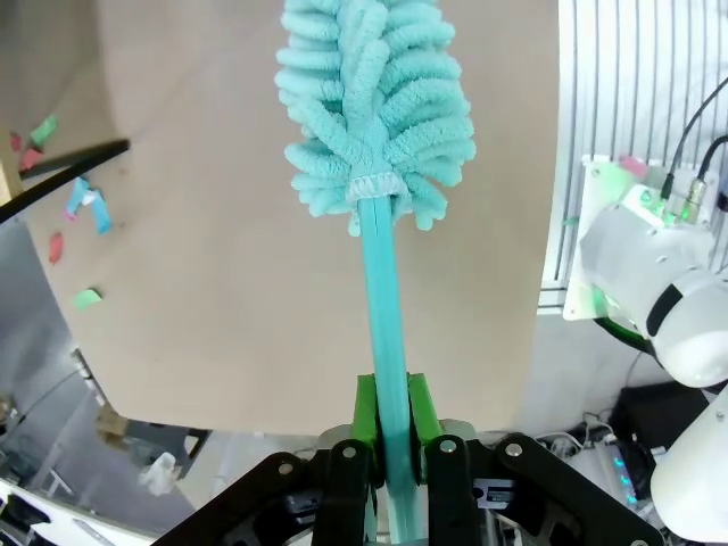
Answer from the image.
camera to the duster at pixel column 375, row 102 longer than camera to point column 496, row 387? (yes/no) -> no
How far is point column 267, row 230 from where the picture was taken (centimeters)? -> 38.0 centimeters
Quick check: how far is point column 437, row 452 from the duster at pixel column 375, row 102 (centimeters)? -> 9.4 centimeters
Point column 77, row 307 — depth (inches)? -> 17.6 inches
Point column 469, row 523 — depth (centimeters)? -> 7.1 centimeters
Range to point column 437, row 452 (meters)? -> 0.098 meters
